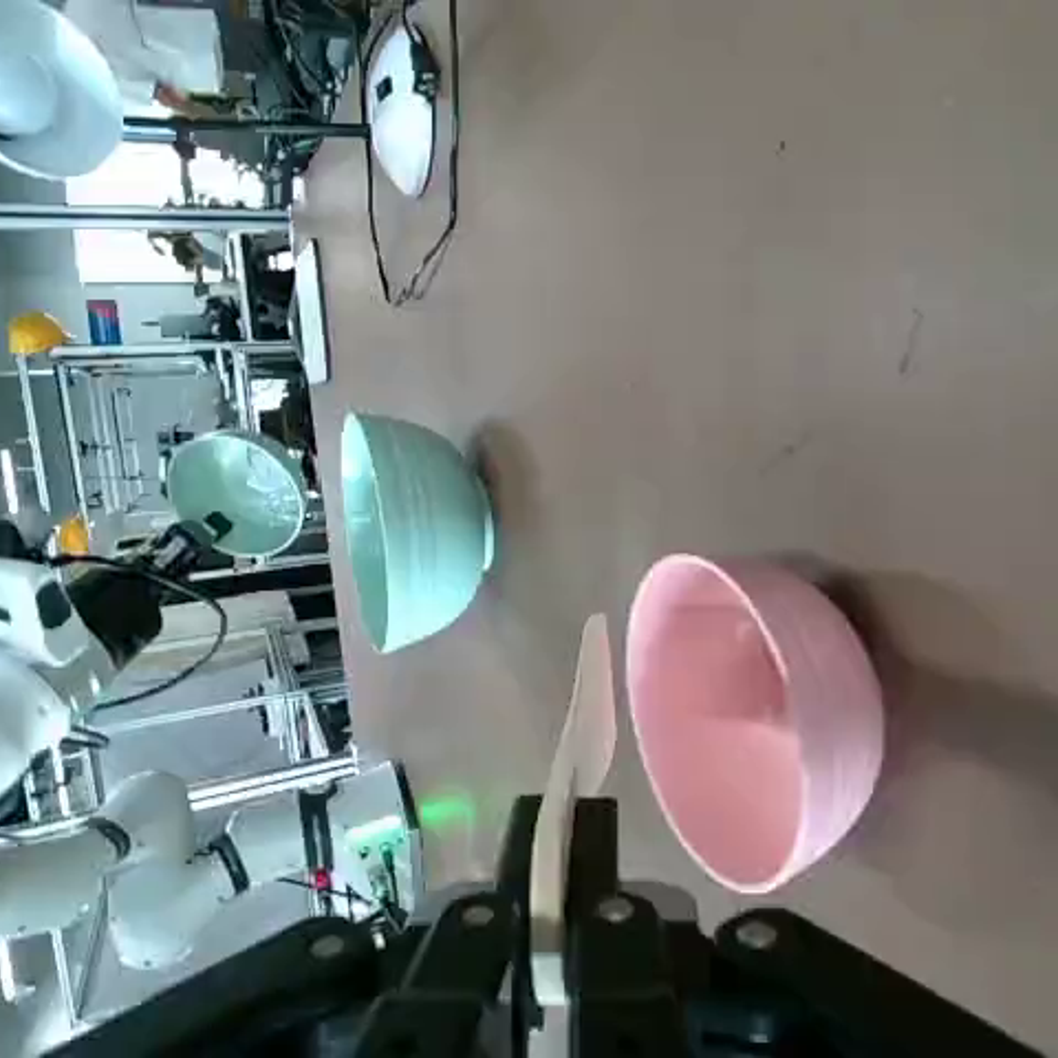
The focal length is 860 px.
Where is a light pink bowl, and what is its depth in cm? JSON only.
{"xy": [752, 682], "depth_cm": 34.6}
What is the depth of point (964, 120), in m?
0.239
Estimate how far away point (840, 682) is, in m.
0.265
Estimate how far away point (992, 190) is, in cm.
23.4
